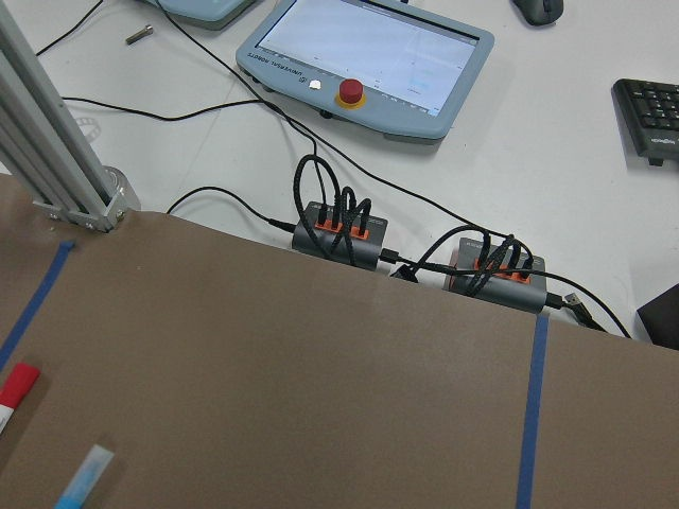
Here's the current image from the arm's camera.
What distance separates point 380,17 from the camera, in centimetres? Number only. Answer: 68.9
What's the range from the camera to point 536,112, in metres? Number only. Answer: 0.662
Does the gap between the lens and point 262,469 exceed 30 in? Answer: Nope.
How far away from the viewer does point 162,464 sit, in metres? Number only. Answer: 0.345
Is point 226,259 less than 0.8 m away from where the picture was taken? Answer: Yep.
